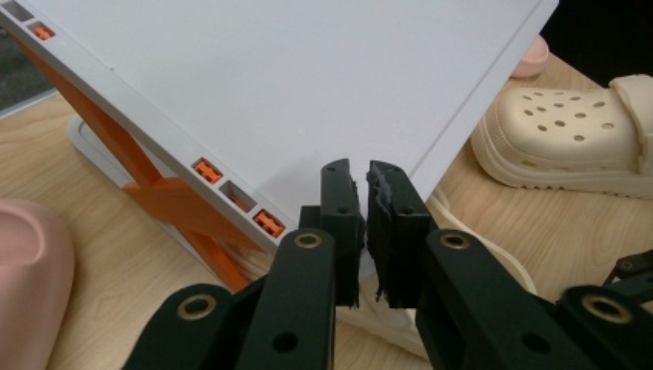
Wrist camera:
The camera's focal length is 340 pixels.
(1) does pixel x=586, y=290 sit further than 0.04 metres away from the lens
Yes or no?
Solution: Yes.
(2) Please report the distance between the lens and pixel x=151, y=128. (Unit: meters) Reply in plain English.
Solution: Relative to the camera, pixel x=151, y=128 sits at a depth of 0.099 metres.
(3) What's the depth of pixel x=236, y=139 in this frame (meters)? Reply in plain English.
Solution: From the lens, pixel x=236, y=139 is about 0.113 metres away.
